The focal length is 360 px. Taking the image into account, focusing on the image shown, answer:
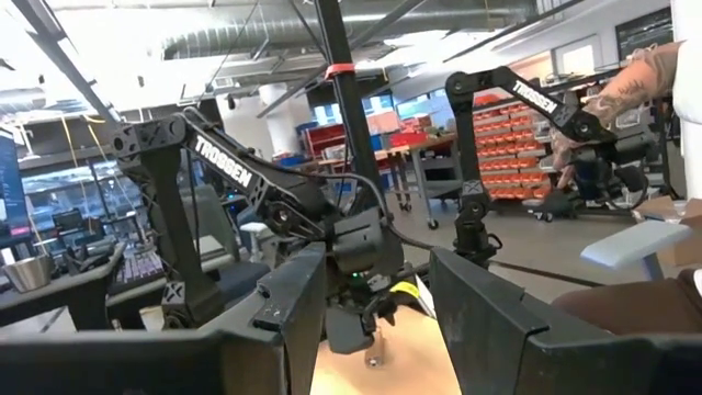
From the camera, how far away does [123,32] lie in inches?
138.60

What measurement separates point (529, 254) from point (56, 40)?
381.0 cm

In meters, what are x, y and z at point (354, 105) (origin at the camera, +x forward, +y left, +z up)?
(0.645, -0.002, 0.172)

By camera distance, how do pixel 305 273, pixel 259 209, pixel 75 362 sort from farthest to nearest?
1. pixel 259 209
2. pixel 305 273
3. pixel 75 362

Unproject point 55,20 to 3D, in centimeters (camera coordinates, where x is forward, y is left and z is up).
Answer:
(222.3, 188.8, 114.2)

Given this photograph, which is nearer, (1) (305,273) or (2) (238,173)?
(1) (305,273)

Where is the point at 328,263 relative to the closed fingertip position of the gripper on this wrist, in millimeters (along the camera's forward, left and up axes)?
(311, 40, -55)

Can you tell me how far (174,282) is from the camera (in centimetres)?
51.2

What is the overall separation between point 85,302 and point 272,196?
0.84 meters

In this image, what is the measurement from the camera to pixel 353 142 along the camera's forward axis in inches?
25.53

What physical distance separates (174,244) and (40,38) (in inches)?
113.34

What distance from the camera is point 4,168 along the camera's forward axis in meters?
1.22

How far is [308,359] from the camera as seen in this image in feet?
0.26

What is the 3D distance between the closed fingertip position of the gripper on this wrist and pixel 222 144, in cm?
39.7

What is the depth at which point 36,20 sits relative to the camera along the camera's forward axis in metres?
2.16

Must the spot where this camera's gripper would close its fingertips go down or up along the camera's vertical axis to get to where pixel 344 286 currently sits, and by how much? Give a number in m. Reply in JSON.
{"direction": "down", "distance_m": 0.087}

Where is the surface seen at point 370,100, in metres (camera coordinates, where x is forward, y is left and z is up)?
(5.392, -0.246, 1.526)

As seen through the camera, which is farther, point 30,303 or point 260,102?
point 260,102

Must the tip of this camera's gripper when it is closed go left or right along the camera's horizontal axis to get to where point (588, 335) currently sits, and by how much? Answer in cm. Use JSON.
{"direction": "right", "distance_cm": 2.9}

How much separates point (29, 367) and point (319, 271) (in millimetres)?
59

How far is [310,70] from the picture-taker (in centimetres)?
538.1

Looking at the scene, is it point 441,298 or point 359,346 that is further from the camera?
point 359,346

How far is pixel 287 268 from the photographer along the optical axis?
8.5 centimetres

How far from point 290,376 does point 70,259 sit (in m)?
1.26

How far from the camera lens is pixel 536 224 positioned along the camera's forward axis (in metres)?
3.44

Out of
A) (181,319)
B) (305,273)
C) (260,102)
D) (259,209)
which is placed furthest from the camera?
(260,102)

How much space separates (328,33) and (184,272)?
0.47 meters
